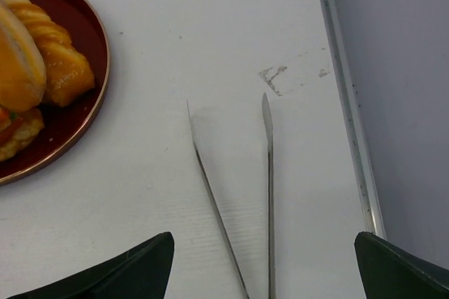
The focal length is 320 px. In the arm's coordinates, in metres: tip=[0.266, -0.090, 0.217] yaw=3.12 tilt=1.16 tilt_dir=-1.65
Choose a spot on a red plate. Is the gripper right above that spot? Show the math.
Red plate: pixel (67, 7)
Where the gripper would land: (238, 252)
Offset right in the image ≈ -0.228 m
Offset up in the image ≈ 0.305 m
Image right, in the arm's axes = (cos(yaw), sin(yaw)) = (cos(3.12), sin(3.12)) = (-1.000, 0.022)
Image up, in the arm's axes = (-sin(yaw), cos(yaw)) = (-0.022, -1.000)
Move = offset right × image right + offset up × image up = -0.228 × (-1.000, 0.022) + 0.305 × (-0.022, -1.000) = (0.221, -0.310) m
Goal = tip + move = (0.266, -0.090) + (0.221, -0.310) = (0.487, -0.400) m
Length of the move = √(0.221² + (-0.310)²) = 0.381 m
Lined up (within 0.02 m)? 0.381 ≥ 0.02, so no
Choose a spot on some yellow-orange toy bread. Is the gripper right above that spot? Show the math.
Yellow-orange toy bread: pixel (69, 71)
Where the gripper would land: (238, 252)
Offset right in the image ≈ -0.190 m
Offset up in the image ≈ 0.187 m
Image right, in the arm's axes = (cos(yaw), sin(yaw)) = (cos(3.12), sin(3.12)) = (-1.000, 0.022)
Image up, in the arm's axes = (-sin(yaw), cos(yaw)) = (-0.022, -1.000)
Move = offset right × image right + offset up × image up = -0.190 × (-1.000, 0.022) + 0.187 × (-0.022, -1.000) = (0.186, -0.191) m
Goal = tip + move = (0.266, -0.090) + (0.186, -0.191) = (0.452, -0.281) m
Length of the move = √(0.186² + (-0.191)²) = 0.267 m
Lined up (within 0.02 m)? 0.267 ≥ 0.02, so no
